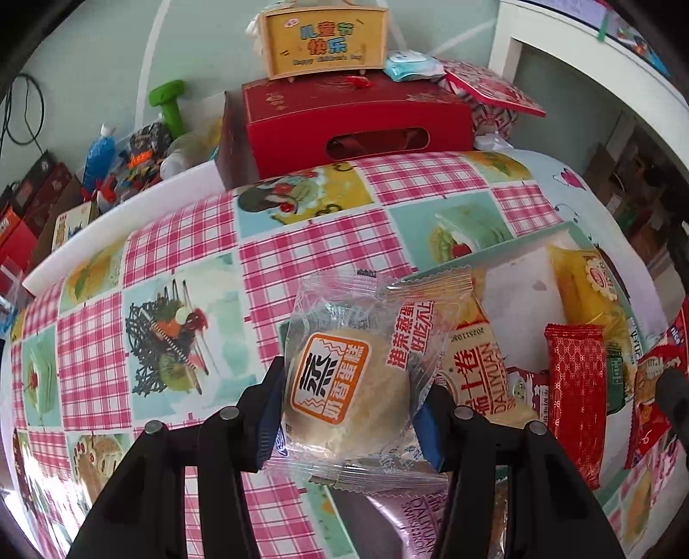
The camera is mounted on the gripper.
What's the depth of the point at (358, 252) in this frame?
20.0 cm

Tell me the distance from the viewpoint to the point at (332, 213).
21.3 cm

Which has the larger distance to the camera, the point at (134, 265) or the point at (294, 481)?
the point at (134, 265)

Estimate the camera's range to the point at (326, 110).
26.5 cm

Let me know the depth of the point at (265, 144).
26.9 cm

